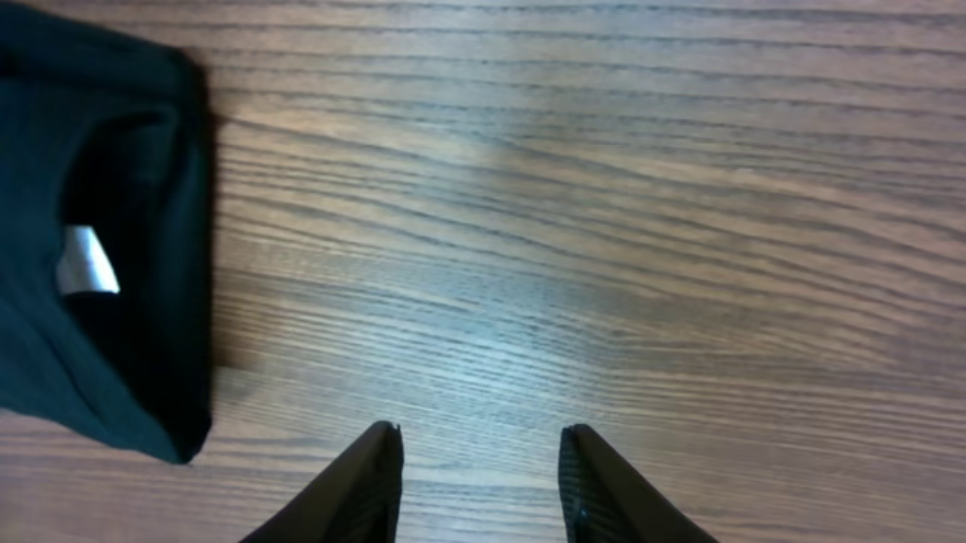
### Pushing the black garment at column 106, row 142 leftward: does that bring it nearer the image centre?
No.

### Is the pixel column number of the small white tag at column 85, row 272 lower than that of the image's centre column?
Yes.

